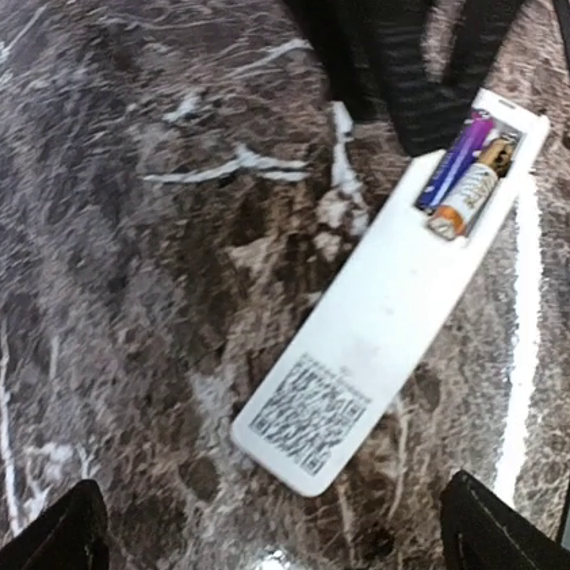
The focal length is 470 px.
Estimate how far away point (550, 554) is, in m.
0.054
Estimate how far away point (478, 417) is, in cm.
13.6
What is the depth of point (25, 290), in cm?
19.8
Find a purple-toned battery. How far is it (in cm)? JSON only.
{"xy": [482, 129], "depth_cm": 14.3}
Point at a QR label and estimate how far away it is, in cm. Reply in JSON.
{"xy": [313, 409], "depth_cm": 13.1}
